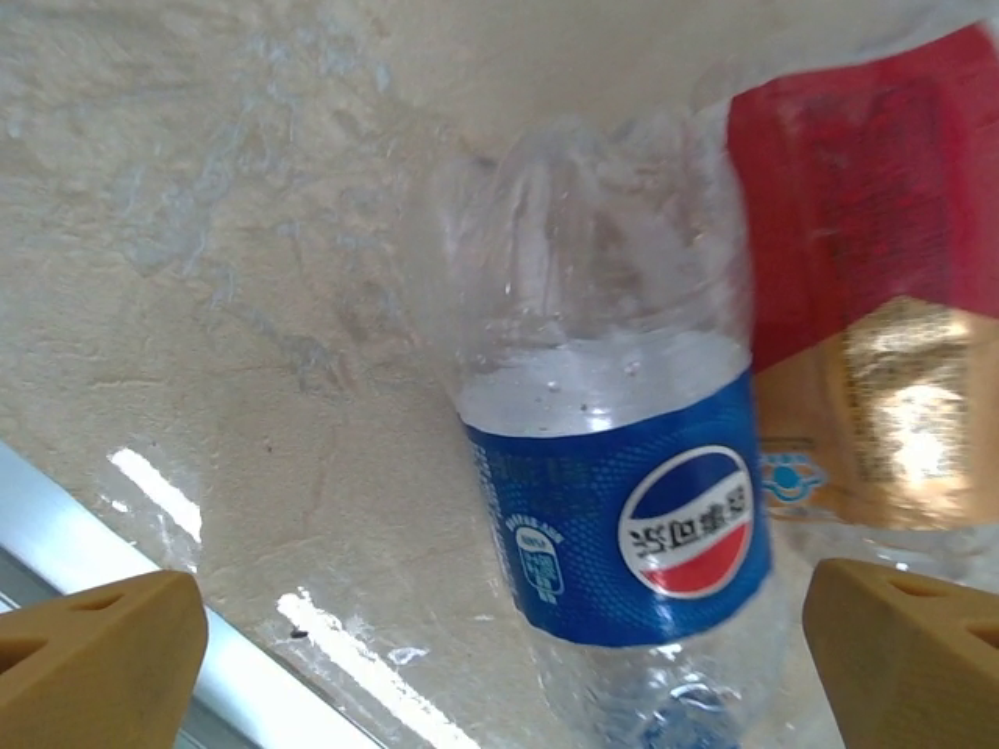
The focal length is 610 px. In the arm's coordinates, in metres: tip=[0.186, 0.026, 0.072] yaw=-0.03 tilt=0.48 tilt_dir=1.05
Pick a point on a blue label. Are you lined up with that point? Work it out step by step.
Blue label: pixel (629, 529)
Where the gripper would land: (441, 500)
Offset right in the image ≈ 0.024 m
Offset up in the image ≈ 0.007 m (measured parallel to the ground, though from here the point appears below the landing spot)
Image right, in the arm's axes = (cos(yaw), sin(yaw)) = (cos(-0.03), sin(-0.03)) = (1.000, -0.030)
Image up, in the arm's axes = (-sin(yaw), cos(yaw)) = (0.030, 1.000)
Move = offset right × image right + offset up × image up = 0.024 × (1.000, -0.030) + 0.007 × (0.030, 1.000) = (0.024, 0.006) m
Goal = tip + move = (0.186, 0.026) + (0.024, 0.006) = (0.210, 0.032) m
Distance to move = √(0.024² + 0.006²) = 0.025 m
Lined up (within 0.02 m)? 0.025 ≥ 0.02, so no
